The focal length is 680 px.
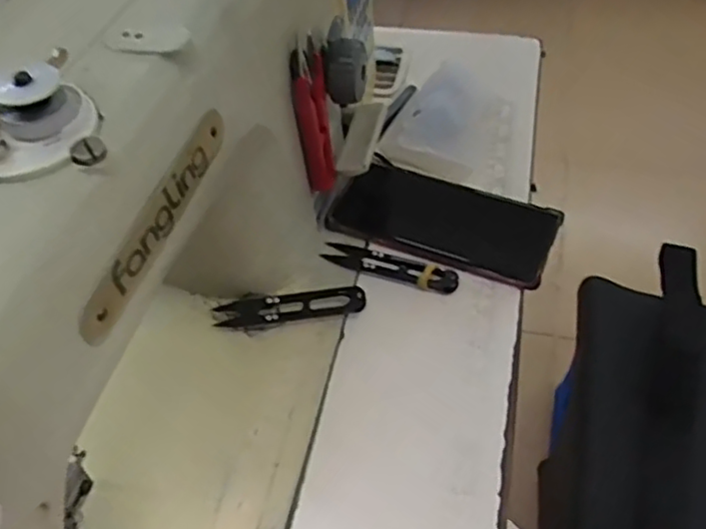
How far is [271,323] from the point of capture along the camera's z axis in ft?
1.511

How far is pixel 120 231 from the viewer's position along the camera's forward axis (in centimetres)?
25.9

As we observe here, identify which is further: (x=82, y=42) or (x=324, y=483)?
(x=324, y=483)

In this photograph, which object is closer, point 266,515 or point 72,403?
point 72,403

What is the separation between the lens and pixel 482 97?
1.859 ft

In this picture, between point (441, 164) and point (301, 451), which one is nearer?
point (301, 451)

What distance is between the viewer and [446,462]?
1.325 feet

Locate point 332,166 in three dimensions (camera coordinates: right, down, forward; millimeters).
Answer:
(-14, -66, 458)

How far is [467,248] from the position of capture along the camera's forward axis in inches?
22.36

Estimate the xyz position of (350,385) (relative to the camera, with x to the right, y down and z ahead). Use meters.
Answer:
(-0.002, 0.077, 0.434)

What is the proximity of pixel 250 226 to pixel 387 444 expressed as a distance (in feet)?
0.522

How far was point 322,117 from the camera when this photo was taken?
0.426 meters

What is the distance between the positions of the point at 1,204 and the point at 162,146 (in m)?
0.067

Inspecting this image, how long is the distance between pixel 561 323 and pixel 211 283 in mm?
1003

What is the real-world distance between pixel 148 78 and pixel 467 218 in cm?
32.4

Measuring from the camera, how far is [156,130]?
28.0 cm

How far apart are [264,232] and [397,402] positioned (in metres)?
0.137

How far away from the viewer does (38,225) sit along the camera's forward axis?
235 mm

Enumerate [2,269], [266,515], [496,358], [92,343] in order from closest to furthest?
[2,269] < [92,343] < [266,515] < [496,358]

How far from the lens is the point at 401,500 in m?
0.390

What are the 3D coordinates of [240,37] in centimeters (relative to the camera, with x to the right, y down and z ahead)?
(-5.5, -11.1, 33.8)

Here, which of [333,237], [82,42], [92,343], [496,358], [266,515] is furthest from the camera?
[333,237]

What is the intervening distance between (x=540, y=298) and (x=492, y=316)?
2.961ft
